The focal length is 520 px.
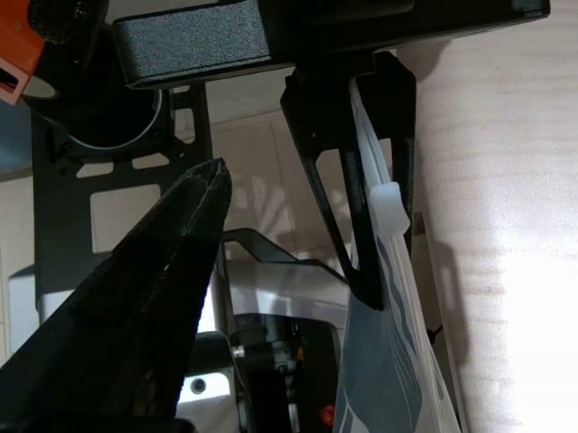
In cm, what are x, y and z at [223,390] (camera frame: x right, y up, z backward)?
(-5.0, -13.6, -42.4)

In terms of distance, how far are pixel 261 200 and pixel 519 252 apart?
2.868 feet

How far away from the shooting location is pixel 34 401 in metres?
0.068

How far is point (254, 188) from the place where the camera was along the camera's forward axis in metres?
1.138

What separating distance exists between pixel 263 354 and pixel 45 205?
1.483 ft

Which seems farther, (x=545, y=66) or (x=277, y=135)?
(x=277, y=135)

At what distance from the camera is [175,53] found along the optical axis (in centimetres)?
15.9

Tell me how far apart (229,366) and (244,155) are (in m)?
0.765

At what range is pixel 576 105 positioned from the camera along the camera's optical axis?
0.287 metres

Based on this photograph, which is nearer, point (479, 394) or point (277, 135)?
point (479, 394)

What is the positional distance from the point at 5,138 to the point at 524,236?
1070 millimetres

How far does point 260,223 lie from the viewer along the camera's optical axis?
112.0 centimetres

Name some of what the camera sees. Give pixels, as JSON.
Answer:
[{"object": "printed bag", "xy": [383, 365]}]

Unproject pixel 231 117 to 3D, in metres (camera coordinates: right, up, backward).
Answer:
(-0.126, 0.223, -1.185)

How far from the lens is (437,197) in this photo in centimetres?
30.5

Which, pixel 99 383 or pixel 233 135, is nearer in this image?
pixel 99 383

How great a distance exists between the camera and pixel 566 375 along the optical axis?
260 millimetres

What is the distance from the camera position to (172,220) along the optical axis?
0.100 meters
